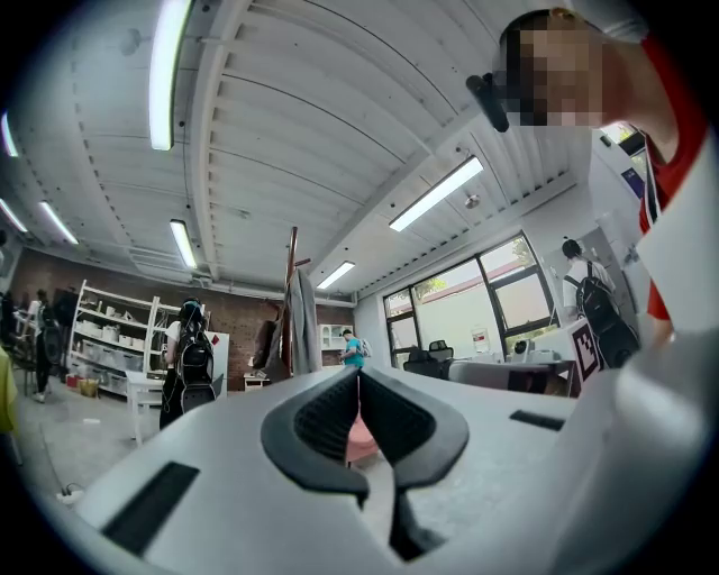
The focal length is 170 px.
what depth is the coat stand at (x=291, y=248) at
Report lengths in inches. 28.9 inches.
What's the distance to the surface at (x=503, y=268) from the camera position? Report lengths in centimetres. 256.8 centimetres.
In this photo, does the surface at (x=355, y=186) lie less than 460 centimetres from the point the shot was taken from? Yes.
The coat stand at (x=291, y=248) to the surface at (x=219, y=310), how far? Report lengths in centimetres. 392.0 centimetres.
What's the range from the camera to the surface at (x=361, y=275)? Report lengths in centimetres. 418.7 centimetres.
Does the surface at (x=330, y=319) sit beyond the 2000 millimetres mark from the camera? Yes.
